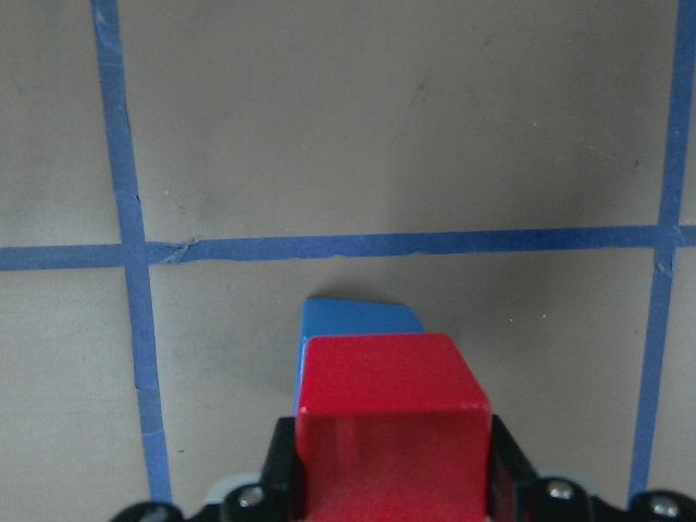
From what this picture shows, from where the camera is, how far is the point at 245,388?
9.08 inches

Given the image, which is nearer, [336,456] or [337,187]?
[336,456]

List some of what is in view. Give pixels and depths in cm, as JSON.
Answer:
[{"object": "red block", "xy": [393, 424], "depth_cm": 12.5}, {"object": "blue block", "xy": [359, 318], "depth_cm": 20.4}]

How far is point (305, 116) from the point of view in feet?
0.680

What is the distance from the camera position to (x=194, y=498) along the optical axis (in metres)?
0.241

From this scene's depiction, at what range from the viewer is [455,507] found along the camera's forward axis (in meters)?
0.130

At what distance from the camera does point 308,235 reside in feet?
0.714

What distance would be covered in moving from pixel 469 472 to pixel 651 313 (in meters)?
0.158

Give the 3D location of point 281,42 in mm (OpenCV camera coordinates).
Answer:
(-29, -86, 201)

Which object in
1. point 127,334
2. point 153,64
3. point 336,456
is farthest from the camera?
point 127,334

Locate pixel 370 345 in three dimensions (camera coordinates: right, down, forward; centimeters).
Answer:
(0.5, 2.9, 16.3)

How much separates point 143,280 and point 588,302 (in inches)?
7.91

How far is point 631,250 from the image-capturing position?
22.9 cm

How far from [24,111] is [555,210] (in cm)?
22.5

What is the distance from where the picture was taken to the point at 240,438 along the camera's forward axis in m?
0.236

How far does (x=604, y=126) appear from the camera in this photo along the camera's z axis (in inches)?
8.52
